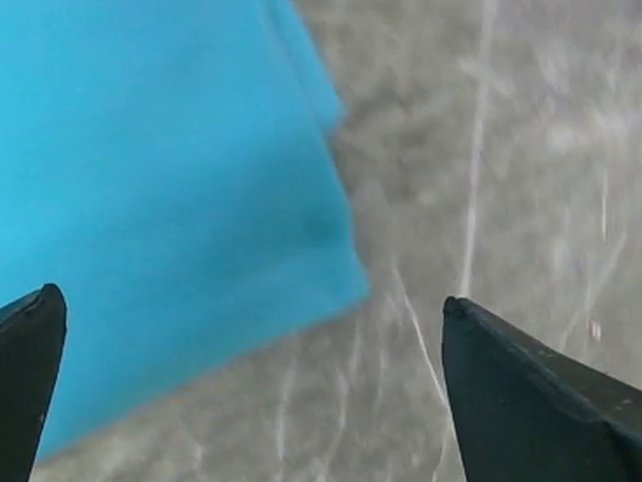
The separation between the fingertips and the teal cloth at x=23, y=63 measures 141 mm.
